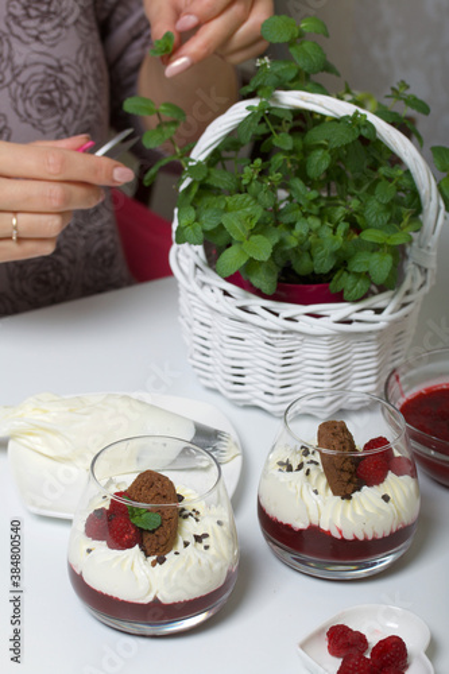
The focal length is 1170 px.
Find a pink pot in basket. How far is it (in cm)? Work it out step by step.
Pixel: (291, 291)
Opposite edges: (227, 279), (343, 298)
Apparent size = sqrt((343 - 227)^2 + (298 - 279)^2) = 118 px
Real size: about 9.2 cm
Depth = focal length * real size / apparent size = 1170 * 9.2 / 118 = 91.2 cm
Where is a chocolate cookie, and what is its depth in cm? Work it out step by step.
Pixel: (167, 514)
Opposite edges: (150, 471), (163, 554)
Apparent size = sqrt((163 - 150)^2 + (554 - 471)^2) = 84 px
Real size: about 5.2 cm
Depth = focal length * real size / apparent size = 1170 * 5.2 / 84 = 72.4 cm
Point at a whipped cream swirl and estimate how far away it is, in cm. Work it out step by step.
Pixel: (177, 566)
Opposite edges: (74, 569), (236, 546)
Apparent size = sqrt((236 - 74)^2 + (569 - 546)^2) = 164 px
Real size: about 9.8 cm
Depth = focal length * real size / apparent size = 1170 * 9.8 / 164 = 69.9 cm
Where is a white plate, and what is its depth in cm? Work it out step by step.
Pixel: (70, 479)
Opposite edges: (19, 487), (229, 422)
Apparent size = sqrt((229 - 19)^2 + (487 - 422)^2) = 220 px
Real size: about 15.6 cm
Depth = focal length * real size / apparent size = 1170 * 15.6 / 220 = 83.0 cm
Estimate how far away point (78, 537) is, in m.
0.718
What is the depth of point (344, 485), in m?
0.735
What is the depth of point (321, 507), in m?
0.738
